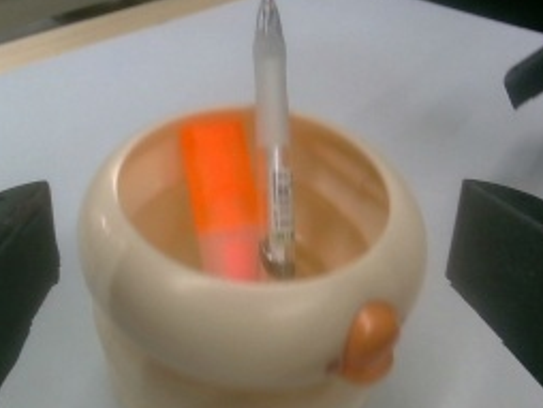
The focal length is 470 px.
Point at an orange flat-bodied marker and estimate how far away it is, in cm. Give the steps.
Position in the image: (221, 197)
Opposite edges: (190, 206), (257, 193)
Size in the image = √((257 − 190)² + (206 − 193)²) = 68 px
Actual size ≈ 2.3 cm
Depth = focal length × actual size ÷ size in the image = 470 × 2.3 ÷ 68 = 15.9 cm
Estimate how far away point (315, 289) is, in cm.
10.5
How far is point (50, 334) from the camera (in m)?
0.204
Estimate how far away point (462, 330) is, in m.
0.210
